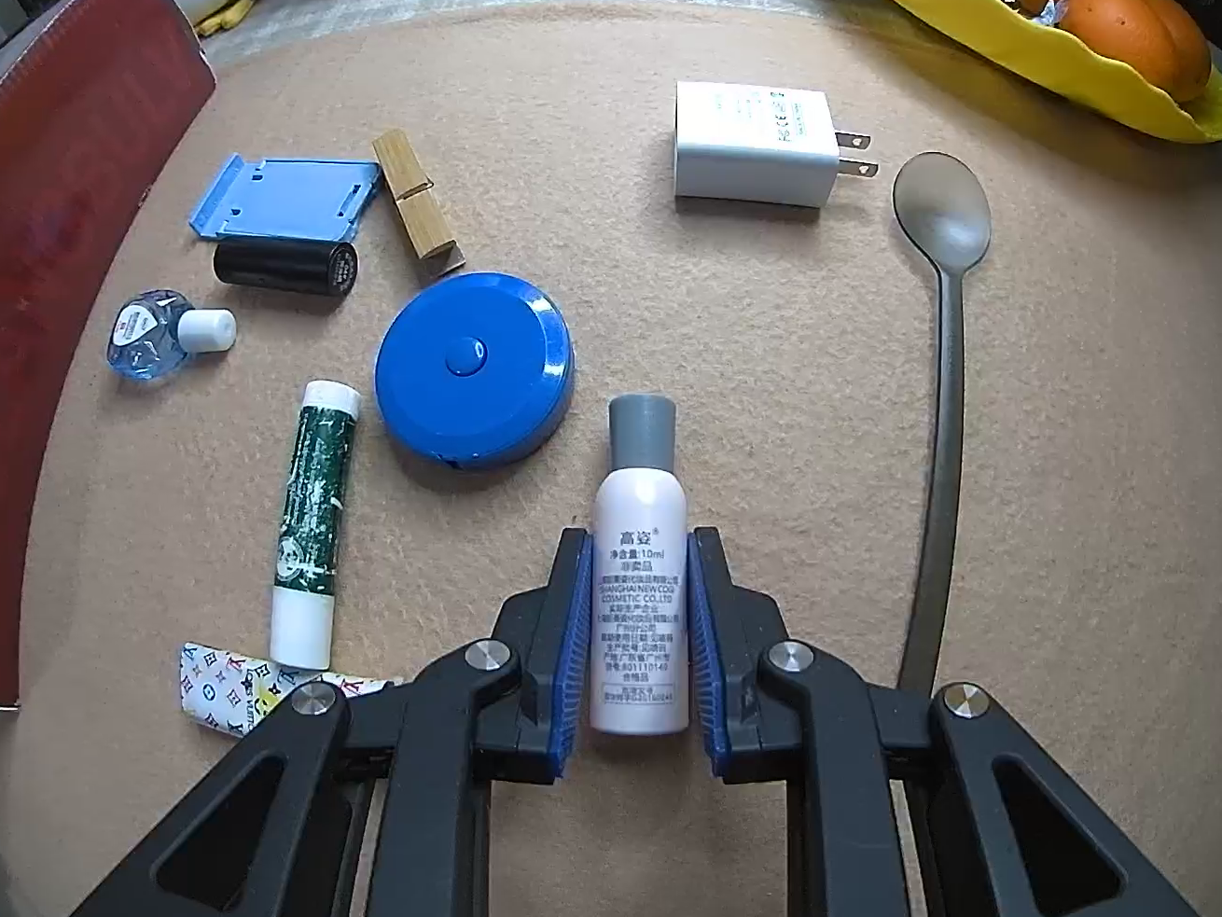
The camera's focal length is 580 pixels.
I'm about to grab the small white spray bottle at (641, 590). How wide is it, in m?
0.019 meters

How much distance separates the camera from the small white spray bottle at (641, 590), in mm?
107 millimeters

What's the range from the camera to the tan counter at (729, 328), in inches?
5.9 inches

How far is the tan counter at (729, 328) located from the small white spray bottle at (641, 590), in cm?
7.3 centimeters

